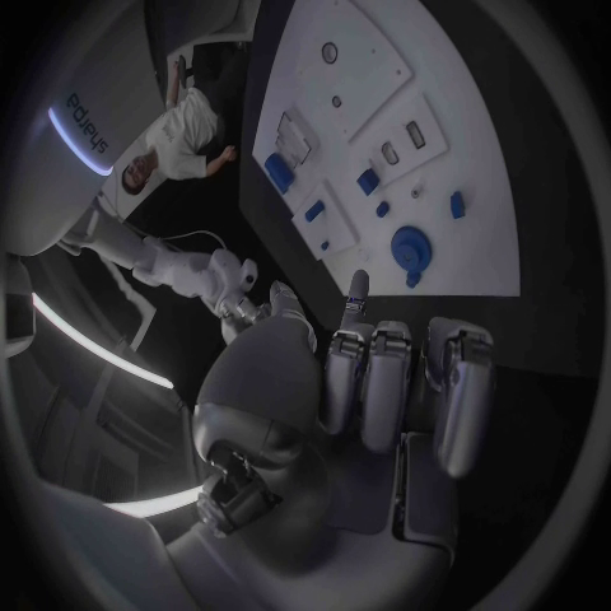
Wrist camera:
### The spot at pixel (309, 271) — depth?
It's roughly 50 cm from the lens.

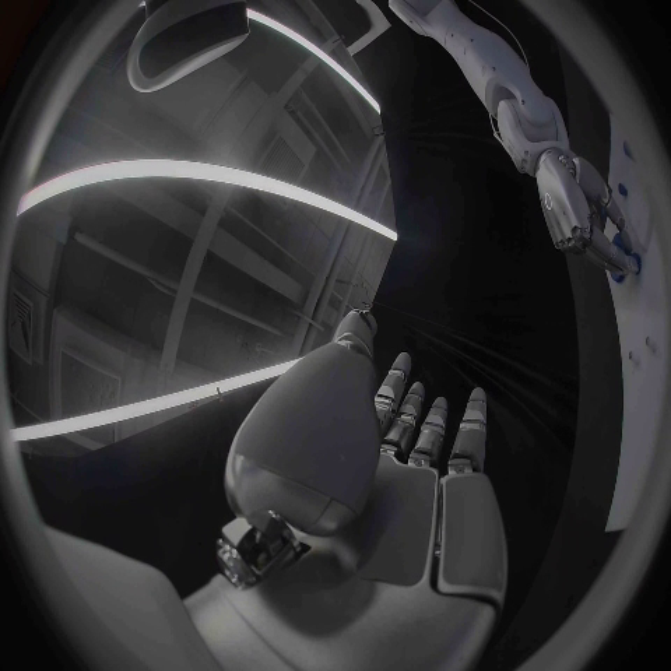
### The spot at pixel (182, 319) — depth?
It's roughly 177 cm from the lens.

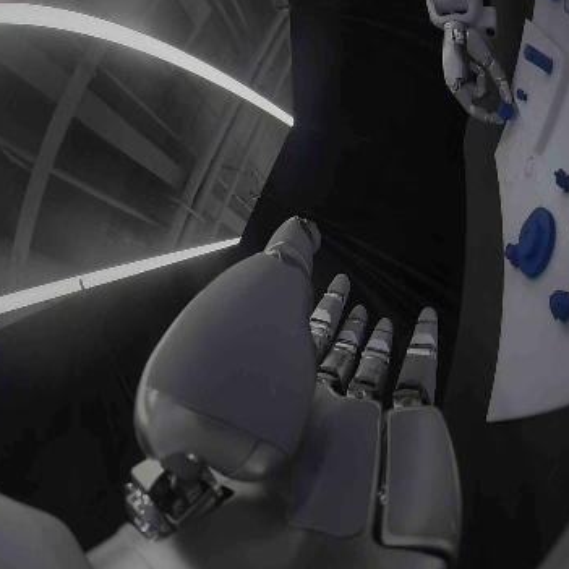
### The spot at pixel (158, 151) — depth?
It's roughly 198 cm from the lens.

